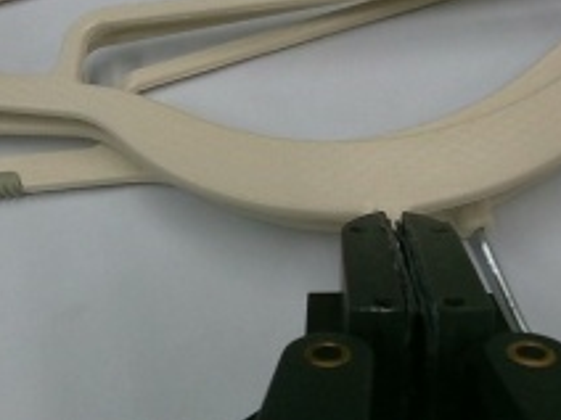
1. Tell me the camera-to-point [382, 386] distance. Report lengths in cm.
7.4 cm
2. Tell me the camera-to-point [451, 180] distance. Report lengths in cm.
10.0 cm
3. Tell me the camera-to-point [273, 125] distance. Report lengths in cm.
15.0 cm
